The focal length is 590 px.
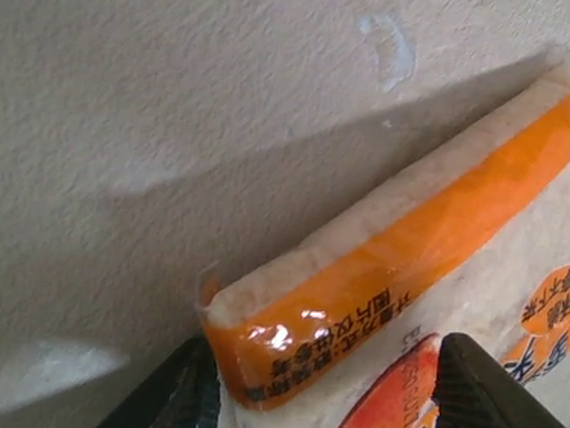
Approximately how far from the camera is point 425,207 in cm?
9.5

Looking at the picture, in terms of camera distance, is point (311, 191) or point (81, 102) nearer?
point (81, 102)

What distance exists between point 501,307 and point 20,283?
85mm

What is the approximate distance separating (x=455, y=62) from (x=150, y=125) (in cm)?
5.8

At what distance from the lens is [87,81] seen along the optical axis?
0.073 meters

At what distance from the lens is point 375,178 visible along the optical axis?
10.6cm

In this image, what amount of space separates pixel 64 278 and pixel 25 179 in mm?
15

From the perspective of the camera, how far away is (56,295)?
8.2cm

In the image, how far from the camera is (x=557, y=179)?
0.114 meters

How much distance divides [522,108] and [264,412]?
7.2cm

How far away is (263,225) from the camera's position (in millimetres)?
96

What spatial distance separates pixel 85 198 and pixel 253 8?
0.034 metres

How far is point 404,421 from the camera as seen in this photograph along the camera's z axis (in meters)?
0.113

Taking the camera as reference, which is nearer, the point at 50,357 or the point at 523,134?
the point at 50,357

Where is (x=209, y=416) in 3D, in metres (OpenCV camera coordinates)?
(-0.011, 0.030, 0.091)

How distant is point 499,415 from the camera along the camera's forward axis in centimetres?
7.0

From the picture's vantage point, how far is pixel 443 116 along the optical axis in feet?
0.359

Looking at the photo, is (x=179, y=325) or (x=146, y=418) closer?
(x=146, y=418)

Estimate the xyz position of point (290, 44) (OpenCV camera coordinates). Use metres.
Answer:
(0.001, -0.025, 0.086)

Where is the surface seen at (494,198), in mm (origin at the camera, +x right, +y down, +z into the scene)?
(37, -3, 102)

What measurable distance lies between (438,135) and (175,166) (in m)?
0.053
